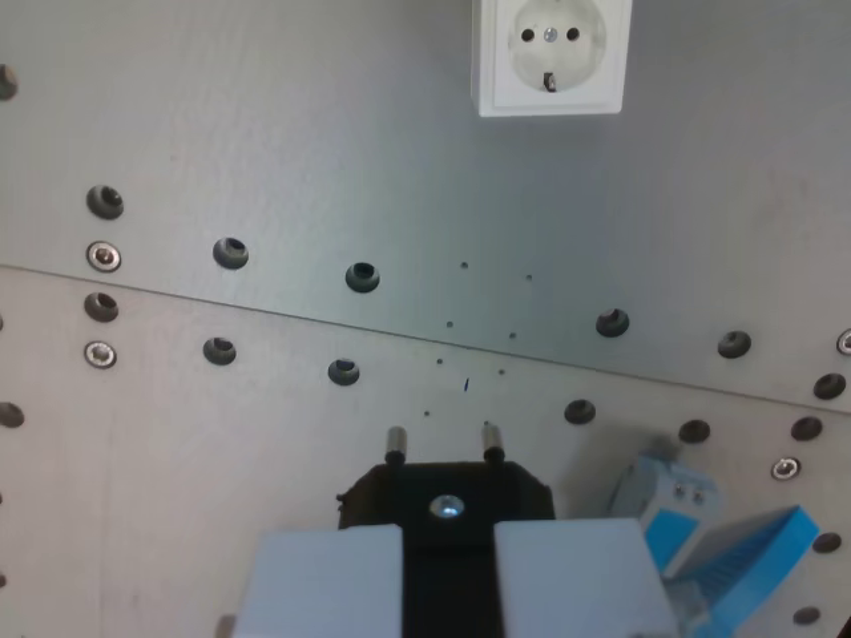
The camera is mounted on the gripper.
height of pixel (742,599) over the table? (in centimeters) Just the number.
3.2
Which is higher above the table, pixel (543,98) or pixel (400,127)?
pixel (543,98)
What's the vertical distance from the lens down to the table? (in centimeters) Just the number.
39.3
